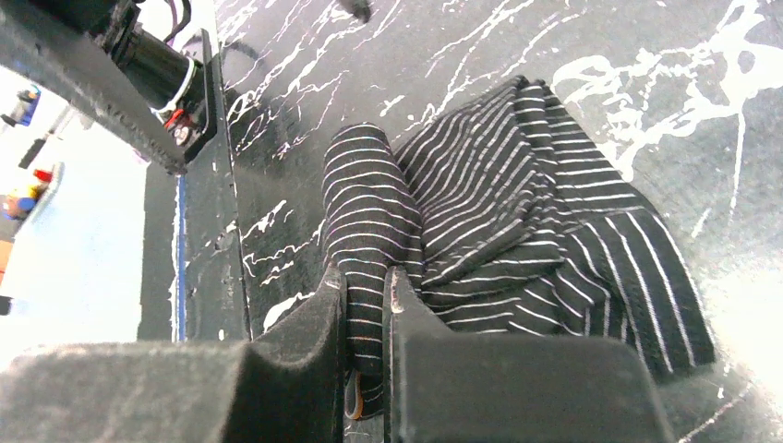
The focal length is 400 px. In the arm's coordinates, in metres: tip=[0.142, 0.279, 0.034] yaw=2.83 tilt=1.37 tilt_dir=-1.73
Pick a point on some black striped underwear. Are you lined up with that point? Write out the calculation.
Black striped underwear: at (496, 207)
Where the gripper would land if it went straight down: (371, 272)
Error right in the picture ≈ 0.049 m
Error up in the picture ≈ 0.015 m
Picture right, in the arm's axes = (cos(yaw), sin(yaw)) = (cos(2.83), sin(2.83)) = (-0.952, 0.307)
Picture up, in the arm's axes = (-sin(yaw), cos(yaw)) = (-0.307, -0.952)
Move = error right × picture right + error up × picture up = 0.049 × (-0.952, 0.307) + 0.015 × (-0.307, -0.952) = (-0.051, 0.001) m
New position = tip + move = (0.142, 0.279) + (-0.051, 0.001) = (0.091, 0.280) m
Length of the move = √((-0.051)² + 0.001²) = 0.051 m
Lined up (within 0.02 m)? 0.051 ≥ 0.02, so no
